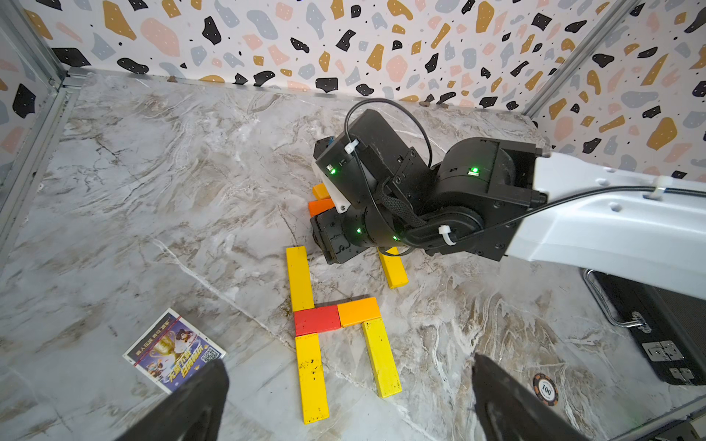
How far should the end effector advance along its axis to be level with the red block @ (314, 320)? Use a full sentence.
The fingertips would come level with the red block @ (314, 320) after a forward move of 7.2 in.
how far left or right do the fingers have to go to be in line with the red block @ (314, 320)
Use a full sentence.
In the left-right direction, the red block @ (314, 320) is displaced from the claw by 1.8 in left.
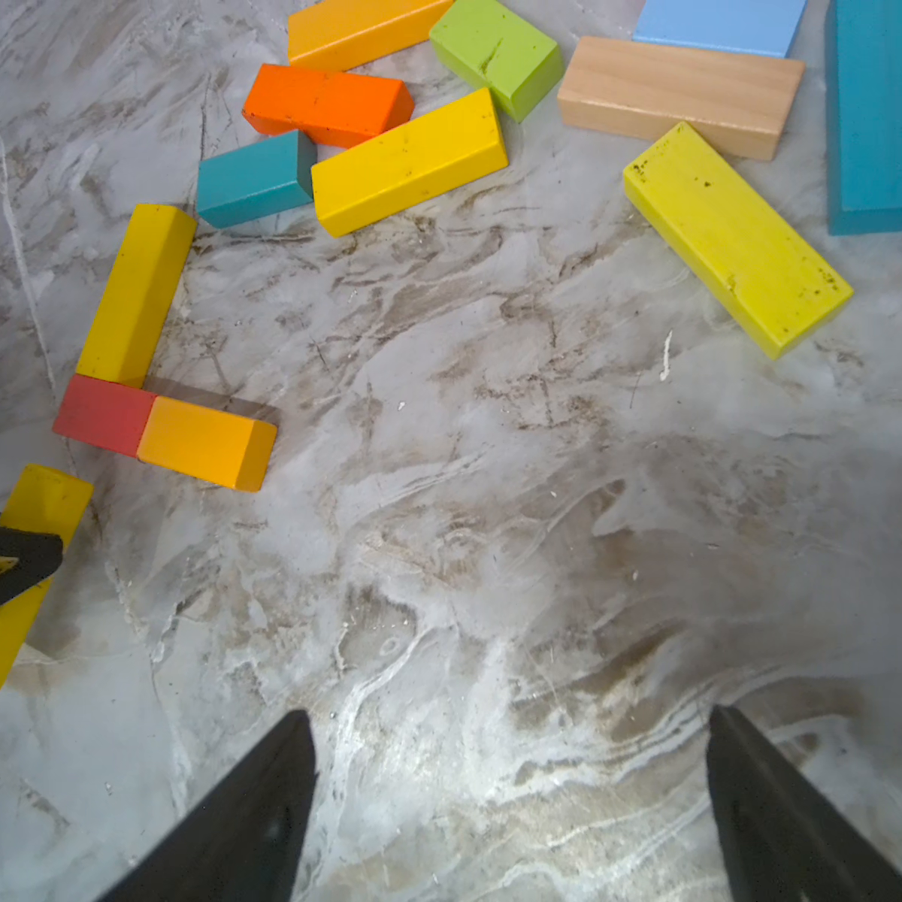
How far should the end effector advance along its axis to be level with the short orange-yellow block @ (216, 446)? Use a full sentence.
The fingertips would come level with the short orange-yellow block @ (216, 446) after a forward move of 5.3 in.
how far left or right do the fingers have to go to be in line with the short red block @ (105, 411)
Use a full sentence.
In the left-right direction, the short red block @ (105, 411) is displaced from the claw by 7.8 in left.
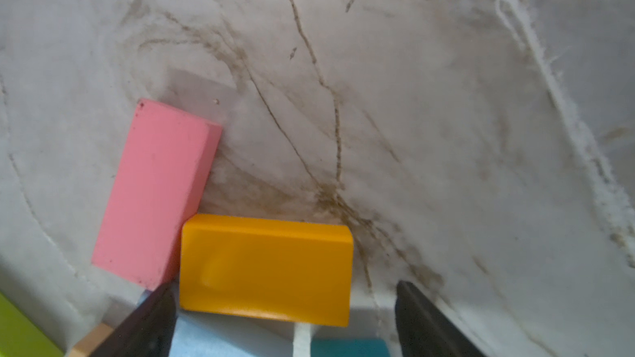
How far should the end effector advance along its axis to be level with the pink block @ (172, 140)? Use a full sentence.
The fingertips would come level with the pink block @ (172, 140) after a forward move of 0.9 in.
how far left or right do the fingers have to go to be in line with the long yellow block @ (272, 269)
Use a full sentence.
In the left-right direction, the long yellow block @ (272, 269) is displaced from the claw by 0.2 in left.
